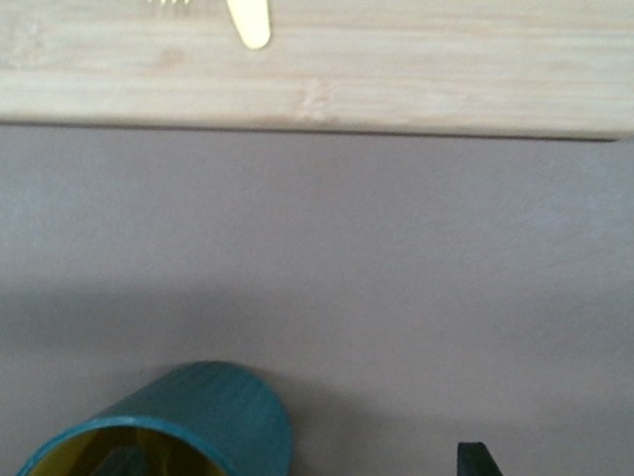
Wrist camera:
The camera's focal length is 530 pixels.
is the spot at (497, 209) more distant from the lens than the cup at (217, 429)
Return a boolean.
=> true
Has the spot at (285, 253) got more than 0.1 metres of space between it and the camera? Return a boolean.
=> true
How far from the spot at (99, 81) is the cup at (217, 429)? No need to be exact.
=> approximately 0.16 metres
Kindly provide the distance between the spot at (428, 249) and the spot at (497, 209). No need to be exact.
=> approximately 0.04 metres
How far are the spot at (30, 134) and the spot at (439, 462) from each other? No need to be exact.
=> approximately 0.25 metres
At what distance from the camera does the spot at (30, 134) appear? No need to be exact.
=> approximately 0.26 metres
